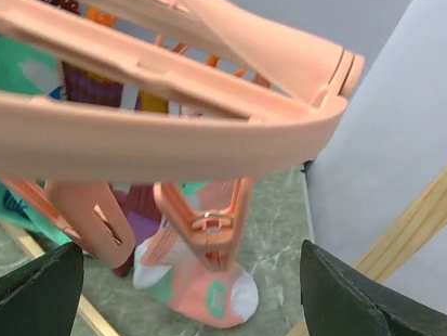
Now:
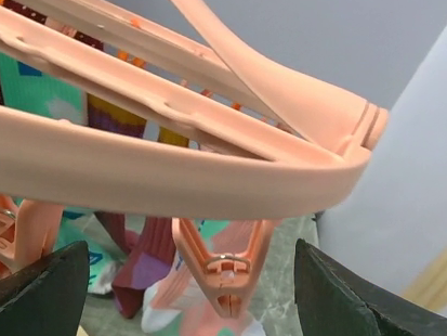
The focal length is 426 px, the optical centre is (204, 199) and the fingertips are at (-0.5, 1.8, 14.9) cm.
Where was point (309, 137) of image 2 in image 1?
[285, 89]
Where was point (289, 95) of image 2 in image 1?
[265, 48]
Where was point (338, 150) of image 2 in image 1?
[314, 101]
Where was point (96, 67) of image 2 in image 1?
[65, 30]
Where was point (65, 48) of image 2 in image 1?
[31, 11]
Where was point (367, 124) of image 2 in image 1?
[344, 72]
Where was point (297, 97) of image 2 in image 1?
[273, 49]
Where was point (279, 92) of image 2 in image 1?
[255, 46]
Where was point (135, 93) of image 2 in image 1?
[107, 56]
